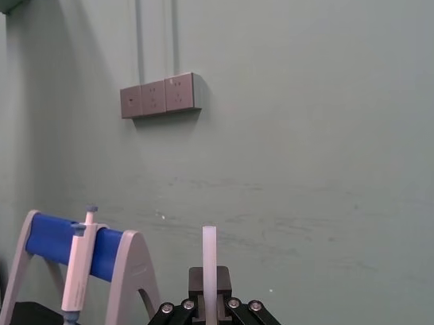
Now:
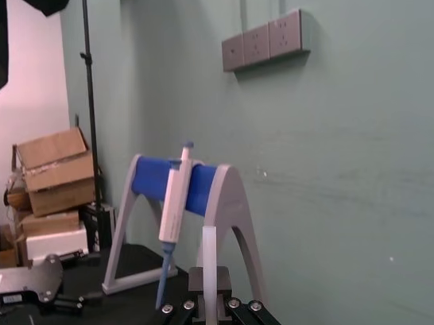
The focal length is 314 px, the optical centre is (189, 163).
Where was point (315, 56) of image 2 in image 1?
[206, 114]
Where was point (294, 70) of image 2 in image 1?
[187, 124]
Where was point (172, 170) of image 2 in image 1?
[75, 236]
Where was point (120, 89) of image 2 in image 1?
[4, 121]
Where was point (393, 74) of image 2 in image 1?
[266, 136]
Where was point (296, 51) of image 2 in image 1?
[189, 108]
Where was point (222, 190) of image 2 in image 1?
[129, 256]
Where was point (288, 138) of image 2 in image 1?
[184, 185]
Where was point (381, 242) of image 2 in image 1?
[263, 277]
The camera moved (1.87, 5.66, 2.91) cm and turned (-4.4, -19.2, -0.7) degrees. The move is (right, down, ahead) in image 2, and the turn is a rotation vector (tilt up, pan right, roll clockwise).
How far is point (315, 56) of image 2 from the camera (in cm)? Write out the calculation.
Same point in image 1: (206, 114)
Lens distortion: small
Corrected for the turn = (206, 114) rotated by (4.4, 19.2, 0.7) degrees = (320, 85)
Disparity in y = 85 - 56 = 29 px
Pixels from centre = 85 - 163 = -78 px
Depth = (focal length · move down - pixels from centre · move ahead) / disparity = (314 · 5.66 - (-78) · 2.91) / 29 = (1777.24 - (-226.98)) / 29 = 2004.22 / 29 = 69.1 cm
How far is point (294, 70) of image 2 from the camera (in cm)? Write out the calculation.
Same point in image 1: (187, 124)
Lens distortion: small
Corrected for the turn = (187, 124) rotated by (4.4, 19.2, 0.7) degrees = (298, 97)
Disparity in y = 97 - 70 = 27 px
Pixels from centre = 97 - 163 = -66 px
Depth = (focal length · move down - pixels from centre · move ahead) / disparity = (314 · 5.66 - (-66) · 2.91) / 27 = (1777.24 - (-192.06)) / 27 = 1969.3 / 27 = 72.9 cm
